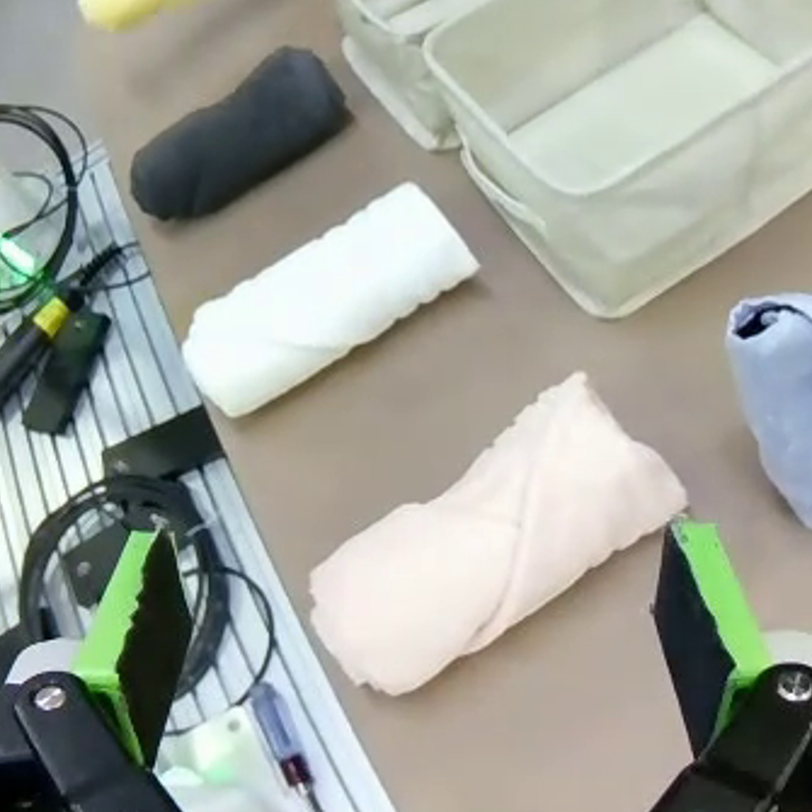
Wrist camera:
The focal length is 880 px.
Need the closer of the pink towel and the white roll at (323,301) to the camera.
The pink towel
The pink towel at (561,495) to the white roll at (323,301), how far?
23 cm
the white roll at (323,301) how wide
8 cm
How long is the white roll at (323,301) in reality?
22 cm
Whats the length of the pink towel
21 cm
